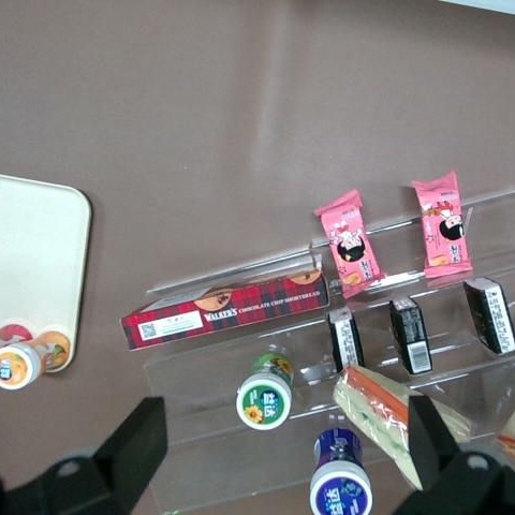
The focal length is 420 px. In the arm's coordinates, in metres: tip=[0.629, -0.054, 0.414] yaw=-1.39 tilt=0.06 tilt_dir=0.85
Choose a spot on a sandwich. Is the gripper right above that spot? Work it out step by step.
Sandwich: pixel (388, 413)
Going straight down, the gripper lands at: (320, 282)
Error right in the image ≈ 0.064 m
Error up in the image ≈ -0.110 m
Image right, in the arm's axes = (cos(yaw), sin(yaw)) = (cos(-1.39), sin(-1.39)) = (0.180, -0.984)
Image up, in the arm's axes = (-sin(yaw), cos(yaw)) = (0.984, 0.180)
Move = error right × image right + error up × image up = 0.064 × (0.180, -0.984) + (-0.110) × (0.984, 0.180) = (-0.097, -0.083) m
New position = tip + move = (0.629, -0.054) + (-0.097, -0.083) = (0.532, -0.137) m
Distance to move = √((-0.097)² + (-0.083)²) = 0.128 m
Lined up (within 0.02 m)? 0.128 ≥ 0.02, so no
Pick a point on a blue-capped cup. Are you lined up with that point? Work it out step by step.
Blue-capped cup: pixel (341, 487)
Going straight down, the gripper lands at: (320, 282)
Error right in the image ≈ 0.020 m
Error up in the image ≈ -0.164 m
Image right, in the arm's axes = (cos(yaw), sin(yaw)) = (cos(-1.39), sin(-1.39)) = (0.180, -0.984)
Image up, in the arm's axes = (-sin(yaw), cos(yaw)) = (0.984, 0.180)
Move = error right × image right + error up × image up = 0.020 × (0.180, -0.984) + (-0.164) × (0.984, 0.180) = (-0.158, -0.049) m
New position = tip + move = (0.629, -0.054) + (-0.158, -0.049) = (0.471, -0.103) m
Distance to move = √((-0.158)² + (-0.049)²) = 0.165 m
Lined up (within 0.02 m)? 0.165 ≥ 0.02, so no
